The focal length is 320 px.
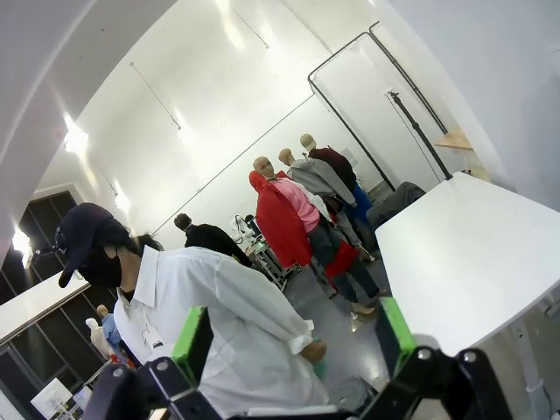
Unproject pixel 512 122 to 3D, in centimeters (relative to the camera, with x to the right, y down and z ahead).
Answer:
(100.5, -41.3, 105.6)

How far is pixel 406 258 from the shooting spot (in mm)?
1150

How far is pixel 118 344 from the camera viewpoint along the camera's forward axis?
402.8cm

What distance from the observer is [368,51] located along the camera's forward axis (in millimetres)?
3209

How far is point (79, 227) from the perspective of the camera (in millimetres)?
721

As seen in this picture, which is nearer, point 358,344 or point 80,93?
point 80,93

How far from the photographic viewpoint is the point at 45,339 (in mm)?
5075

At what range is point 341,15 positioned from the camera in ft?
14.70

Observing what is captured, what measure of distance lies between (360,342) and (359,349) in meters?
0.08

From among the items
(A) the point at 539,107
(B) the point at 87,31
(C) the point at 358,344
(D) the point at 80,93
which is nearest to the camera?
(A) the point at 539,107

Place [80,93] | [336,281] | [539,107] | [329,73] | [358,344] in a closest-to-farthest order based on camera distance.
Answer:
[539,107] → [80,93] → [358,344] → [336,281] → [329,73]

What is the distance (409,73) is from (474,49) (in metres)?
2.50

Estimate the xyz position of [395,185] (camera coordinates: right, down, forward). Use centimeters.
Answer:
(137.0, -38.3, 354.4)

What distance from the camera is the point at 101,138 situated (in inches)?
228.34

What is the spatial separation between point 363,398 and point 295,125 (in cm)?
465.6

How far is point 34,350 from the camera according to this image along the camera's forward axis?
4762mm

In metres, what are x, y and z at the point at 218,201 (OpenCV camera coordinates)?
(-1.175, -0.315, 5.903)

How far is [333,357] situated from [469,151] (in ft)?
5.94

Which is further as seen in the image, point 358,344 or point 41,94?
point 358,344

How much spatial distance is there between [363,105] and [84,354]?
7.23m

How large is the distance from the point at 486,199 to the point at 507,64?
609 mm

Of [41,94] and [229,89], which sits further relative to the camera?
[229,89]

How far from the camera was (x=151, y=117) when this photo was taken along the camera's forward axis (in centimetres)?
550.5
